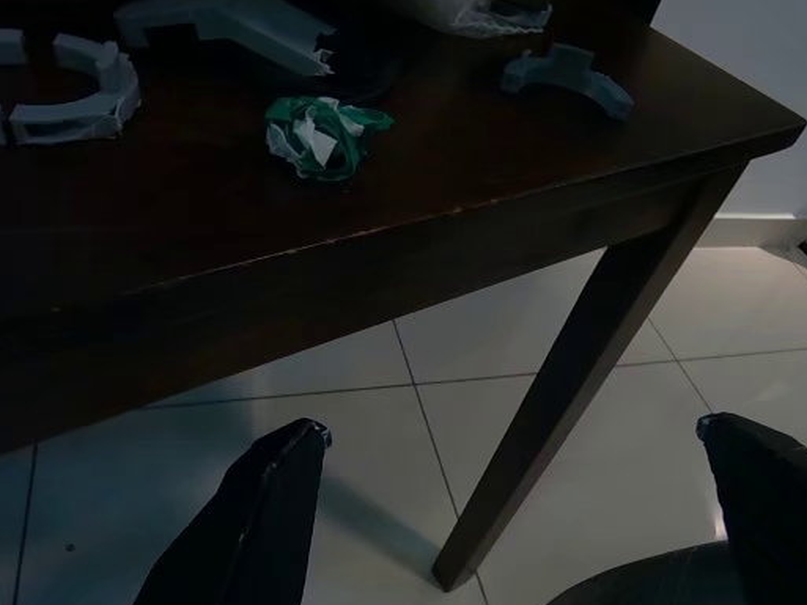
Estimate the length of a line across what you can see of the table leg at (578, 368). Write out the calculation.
Real size ≈ 5.4 cm
Edges: (550, 350), (602, 383)
Size in the image = sqrt((602 - 550)^2 + (383 - 350)^2) = 62 px
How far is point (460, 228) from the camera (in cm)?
27.0
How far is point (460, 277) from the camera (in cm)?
31.1
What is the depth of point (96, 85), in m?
0.248
